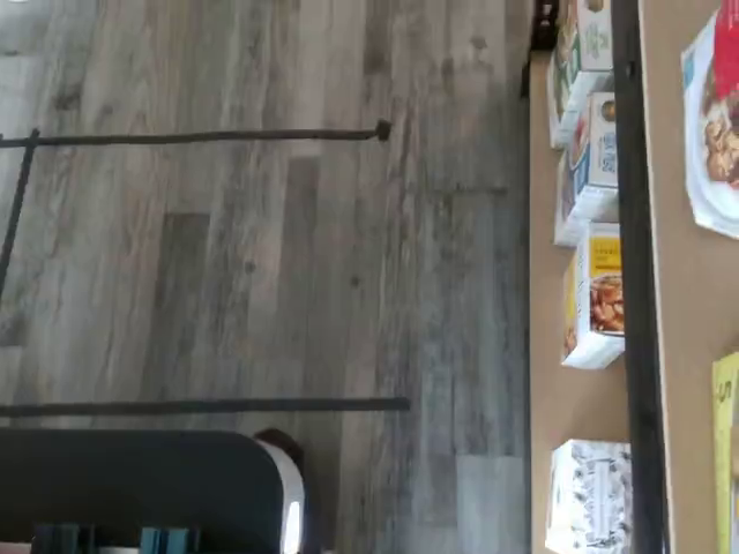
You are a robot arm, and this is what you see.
### Is point column 91, row 514 more distant from the camera than 22 in? (yes/no)
yes

### Let me know the depth of point column 59, row 338.
45.4 in

### Need depth of the top shelf at column 681, row 346 from the camera.
12.7 in

